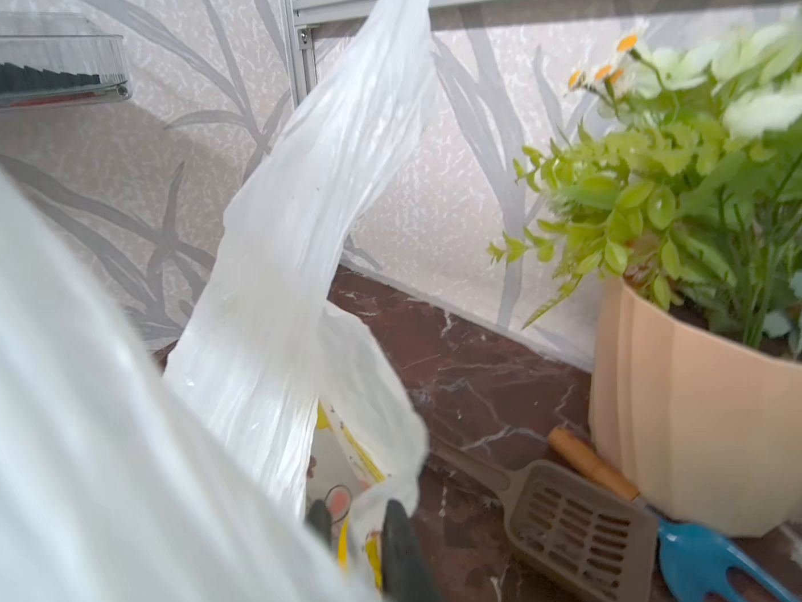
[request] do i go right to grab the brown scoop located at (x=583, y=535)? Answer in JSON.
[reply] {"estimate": true}
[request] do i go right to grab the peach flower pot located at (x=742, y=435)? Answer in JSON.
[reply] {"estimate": true}
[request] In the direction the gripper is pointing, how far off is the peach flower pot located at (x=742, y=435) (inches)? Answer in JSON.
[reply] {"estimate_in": 5}
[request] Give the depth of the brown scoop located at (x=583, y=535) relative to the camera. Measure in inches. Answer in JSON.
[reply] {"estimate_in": 13}
